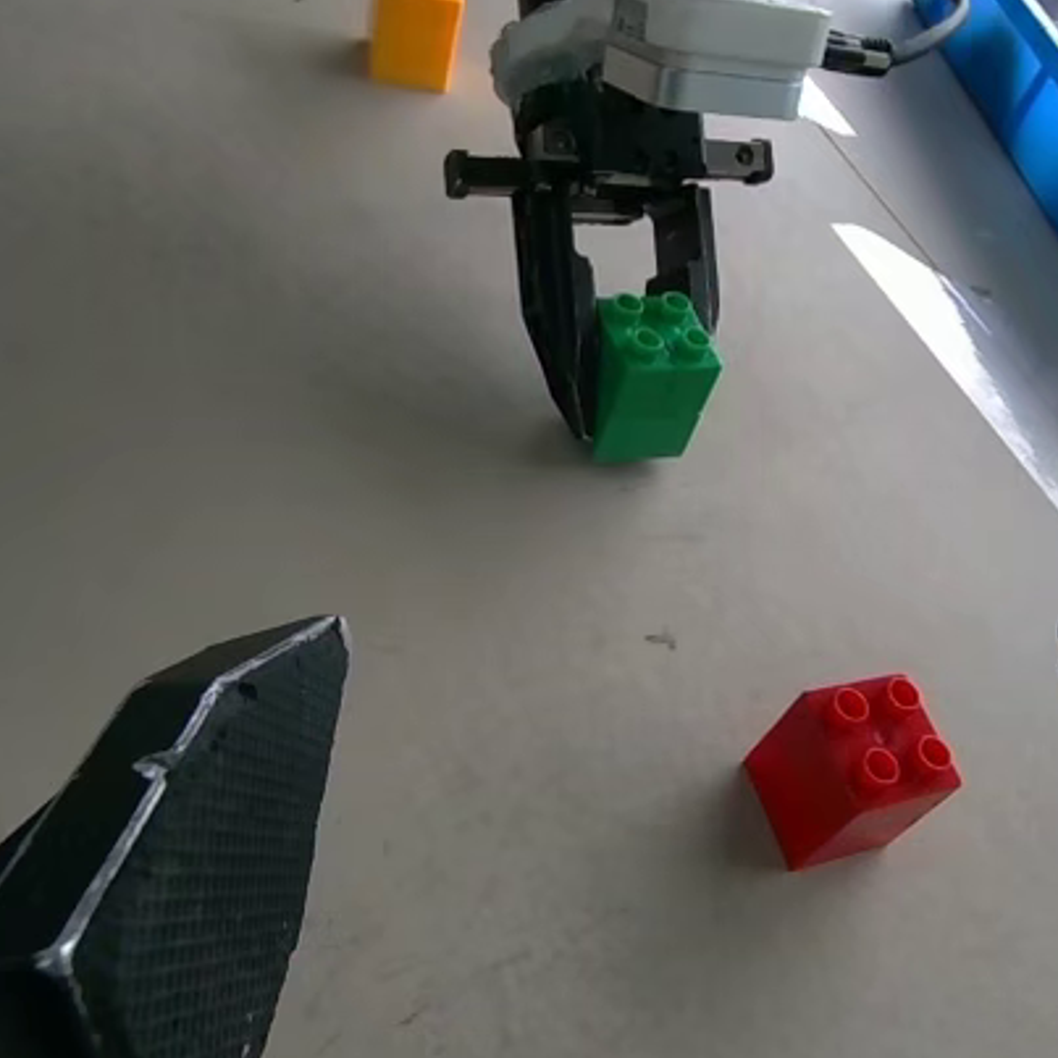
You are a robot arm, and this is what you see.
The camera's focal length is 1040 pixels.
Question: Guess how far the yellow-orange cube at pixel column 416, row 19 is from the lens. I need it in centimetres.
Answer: 36 centimetres or so.

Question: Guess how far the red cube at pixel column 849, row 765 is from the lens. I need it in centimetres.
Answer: 23 centimetres or so.

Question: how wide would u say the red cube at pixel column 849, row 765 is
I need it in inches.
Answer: That'd be about 2 inches.

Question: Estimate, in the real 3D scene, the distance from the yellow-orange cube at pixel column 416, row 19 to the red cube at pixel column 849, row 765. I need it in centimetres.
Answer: I'd say 30 centimetres.

